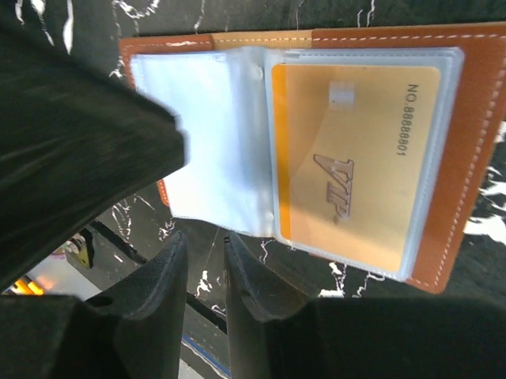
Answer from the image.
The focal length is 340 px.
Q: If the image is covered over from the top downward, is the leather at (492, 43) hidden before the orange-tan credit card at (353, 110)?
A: Yes.
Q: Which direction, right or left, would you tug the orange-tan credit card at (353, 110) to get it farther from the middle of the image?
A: Right.
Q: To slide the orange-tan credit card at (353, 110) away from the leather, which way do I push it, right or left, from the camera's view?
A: Left.
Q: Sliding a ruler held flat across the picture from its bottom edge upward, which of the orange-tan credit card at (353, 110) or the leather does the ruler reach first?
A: The orange-tan credit card.
